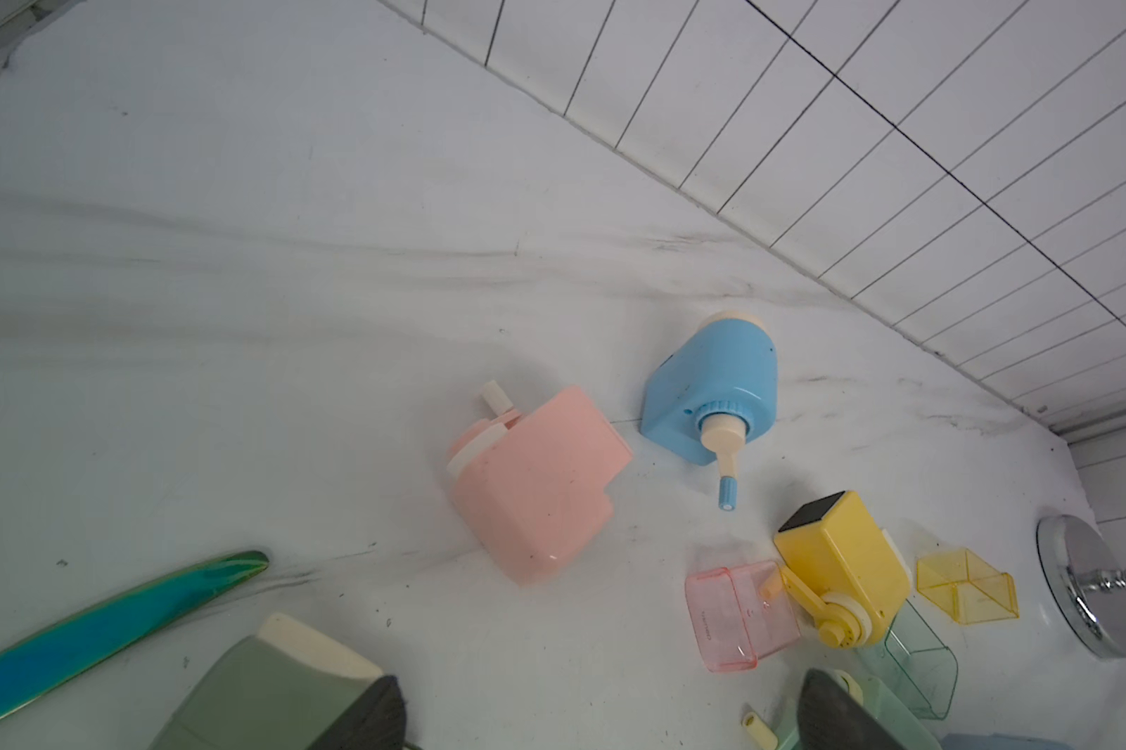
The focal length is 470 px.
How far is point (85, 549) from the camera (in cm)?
17.7
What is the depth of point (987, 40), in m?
0.360
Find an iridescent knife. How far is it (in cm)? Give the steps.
Position in the image: (82, 639)
Opposite edges: (52, 626), (79, 673)
Size in pixels = sqrt((79 - 52)^2 + (673 - 626)^2) = 54 px
Real size ≈ 1.8 cm
Depth = focal length * real size / size in pixels = 470 * 1.8 / 54 = 15.7 cm
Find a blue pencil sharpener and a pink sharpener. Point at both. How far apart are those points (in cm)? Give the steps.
Blue pencil sharpener: at (710, 402), depth ≈ 27.6 cm
Pink sharpener: at (532, 467), depth ≈ 21.9 cm
Gap across the image ≈ 10.2 cm
Depth gap = 27.6 - 21.9 = 5.7 cm
Straight-line distance = sqrt(gap across the image^2 + depth gap^2) = sqrt(10.2^2 + 5.7^2) = 11.7 cm
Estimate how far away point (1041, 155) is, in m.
0.417
